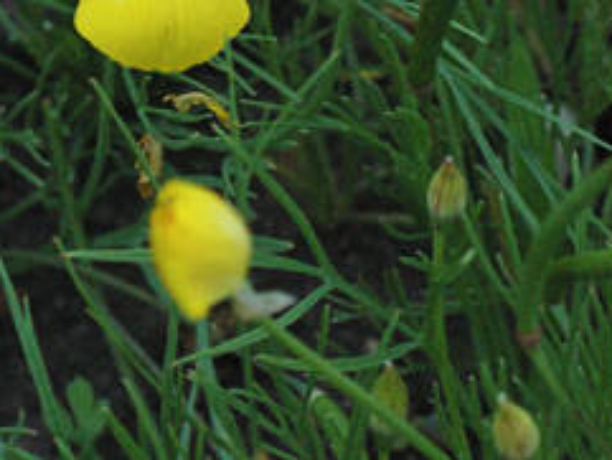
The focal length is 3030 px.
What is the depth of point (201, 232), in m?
0.30
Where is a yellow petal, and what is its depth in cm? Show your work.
Pixel: (161, 13)
Endpoints: (74, 16), (247, 13)
Apparent size = √((247 − 74)² + (16 − 13)²) = 173 px
Actual size ≈ 2.0 cm
Depth = focal length × actual size / apparent size = 3030 × 2.0 / 173 = 35.0 cm
